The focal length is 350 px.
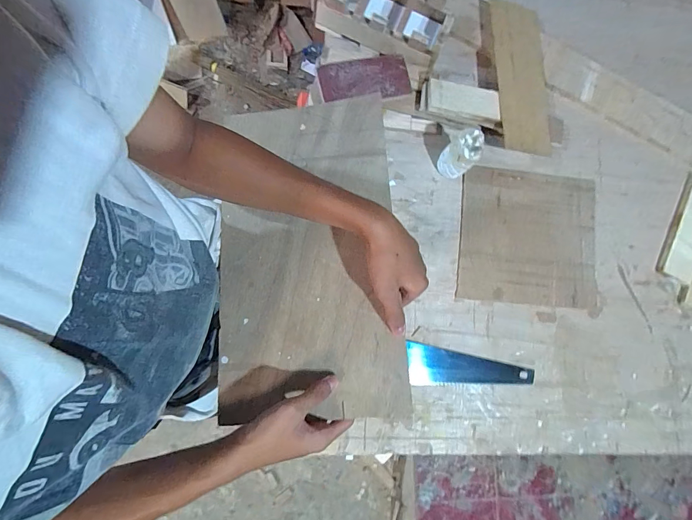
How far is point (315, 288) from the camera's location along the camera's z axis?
0.43 meters

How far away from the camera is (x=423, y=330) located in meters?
0.73

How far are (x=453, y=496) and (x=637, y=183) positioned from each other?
1.14m

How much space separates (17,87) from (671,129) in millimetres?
1170

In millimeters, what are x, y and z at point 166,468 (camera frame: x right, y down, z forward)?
(-178, 207, 346)

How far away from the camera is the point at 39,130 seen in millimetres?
172

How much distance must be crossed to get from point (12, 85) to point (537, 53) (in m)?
0.98

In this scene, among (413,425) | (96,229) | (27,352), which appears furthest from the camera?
(413,425)

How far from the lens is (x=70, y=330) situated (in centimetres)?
21.1

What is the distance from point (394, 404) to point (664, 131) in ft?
3.12

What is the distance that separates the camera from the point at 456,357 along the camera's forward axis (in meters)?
0.73

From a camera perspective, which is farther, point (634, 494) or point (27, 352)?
point (634, 494)

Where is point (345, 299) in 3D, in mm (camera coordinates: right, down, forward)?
(-1, 47, 422)

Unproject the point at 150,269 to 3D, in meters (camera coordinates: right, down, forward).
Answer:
(-0.157, 0.007, 0.280)

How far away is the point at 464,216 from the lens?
0.77 metres

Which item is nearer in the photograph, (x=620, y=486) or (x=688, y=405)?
(x=688, y=405)

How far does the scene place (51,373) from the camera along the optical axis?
7.46 inches

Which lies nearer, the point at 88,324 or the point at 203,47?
the point at 88,324

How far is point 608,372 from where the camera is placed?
75.3cm

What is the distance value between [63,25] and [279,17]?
1562 millimetres

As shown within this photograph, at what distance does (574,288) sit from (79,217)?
86.3 cm

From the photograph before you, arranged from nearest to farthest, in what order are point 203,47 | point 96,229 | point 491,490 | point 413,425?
point 96,229 → point 413,425 → point 491,490 → point 203,47

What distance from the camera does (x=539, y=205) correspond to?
780 millimetres
